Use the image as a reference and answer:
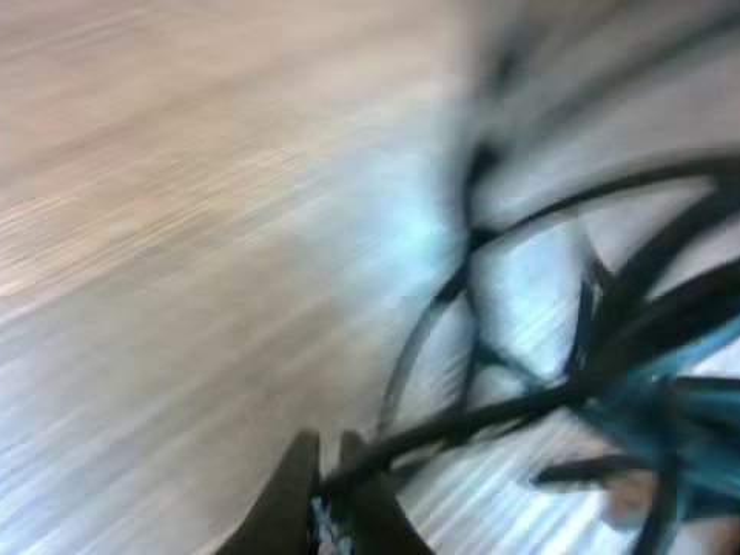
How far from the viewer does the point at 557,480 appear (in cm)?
29.4

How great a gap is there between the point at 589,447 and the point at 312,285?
19.7 cm

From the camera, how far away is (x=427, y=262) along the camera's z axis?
0.286 m

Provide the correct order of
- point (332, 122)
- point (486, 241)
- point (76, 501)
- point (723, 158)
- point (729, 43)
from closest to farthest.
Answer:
1. point (76, 501)
2. point (332, 122)
3. point (486, 241)
4. point (723, 158)
5. point (729, 43)

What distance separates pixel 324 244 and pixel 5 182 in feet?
0.478

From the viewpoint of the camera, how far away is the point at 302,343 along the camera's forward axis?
0.800ft

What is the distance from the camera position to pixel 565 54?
37.7 centimetres

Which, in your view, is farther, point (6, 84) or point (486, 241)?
point (486, 241)

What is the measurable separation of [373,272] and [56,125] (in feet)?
0.546

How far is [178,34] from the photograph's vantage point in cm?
24.7

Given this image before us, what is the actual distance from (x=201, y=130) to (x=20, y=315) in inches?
4.63

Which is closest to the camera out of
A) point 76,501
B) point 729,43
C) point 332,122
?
point 76,501

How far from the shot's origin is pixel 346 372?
250 millimetres

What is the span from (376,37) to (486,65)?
0.081m

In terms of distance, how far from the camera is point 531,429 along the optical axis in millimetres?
293

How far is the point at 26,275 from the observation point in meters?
0.197

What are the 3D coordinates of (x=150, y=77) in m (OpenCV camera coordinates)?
(-0.108, -0.098, 0.237)

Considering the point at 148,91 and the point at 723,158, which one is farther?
the point at 723,158

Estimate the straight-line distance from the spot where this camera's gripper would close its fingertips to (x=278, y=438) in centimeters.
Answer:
14.4

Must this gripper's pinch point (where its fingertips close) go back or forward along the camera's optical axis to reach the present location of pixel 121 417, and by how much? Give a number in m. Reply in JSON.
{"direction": "forward", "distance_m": 0.107}

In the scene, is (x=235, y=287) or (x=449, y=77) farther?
(x=449, y=77)

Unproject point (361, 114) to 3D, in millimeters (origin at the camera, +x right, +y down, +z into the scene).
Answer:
(-5, -93, 287)

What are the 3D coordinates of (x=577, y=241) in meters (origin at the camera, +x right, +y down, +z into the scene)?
(0.137, -0.024, 0.342)

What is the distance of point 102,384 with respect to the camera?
20.1 centimetres

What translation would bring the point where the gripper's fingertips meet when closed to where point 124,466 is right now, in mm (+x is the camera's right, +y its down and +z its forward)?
(-94, 44, 104)

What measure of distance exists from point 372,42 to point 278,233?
5.45 inches

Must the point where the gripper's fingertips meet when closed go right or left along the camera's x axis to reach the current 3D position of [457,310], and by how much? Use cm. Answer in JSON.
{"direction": "right", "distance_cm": 5.7}
